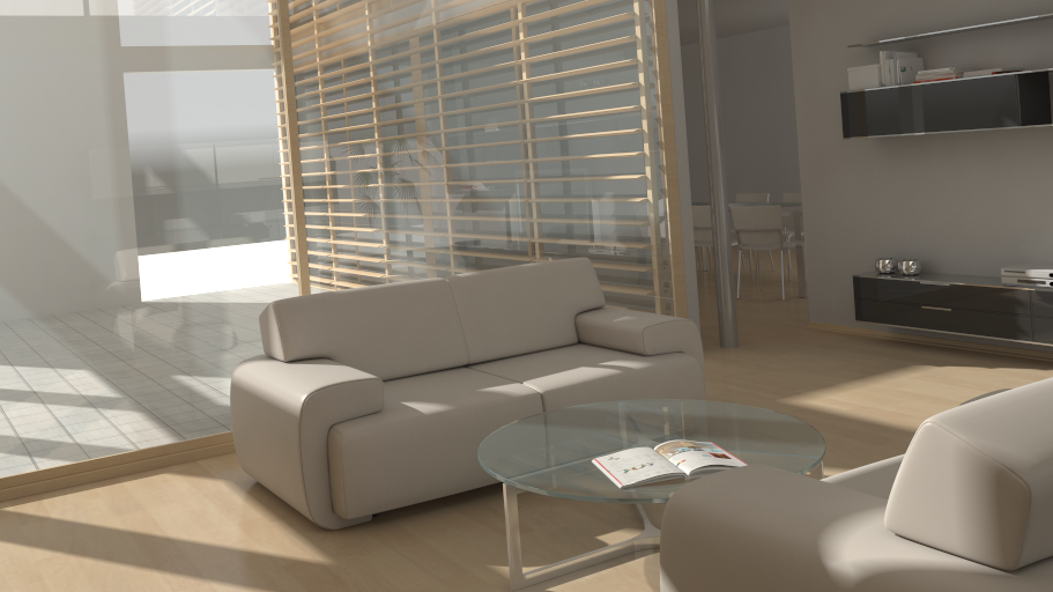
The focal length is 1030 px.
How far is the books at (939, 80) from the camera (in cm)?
618.0
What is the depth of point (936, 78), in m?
6.179
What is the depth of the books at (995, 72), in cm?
592.5
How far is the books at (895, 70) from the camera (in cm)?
650.6
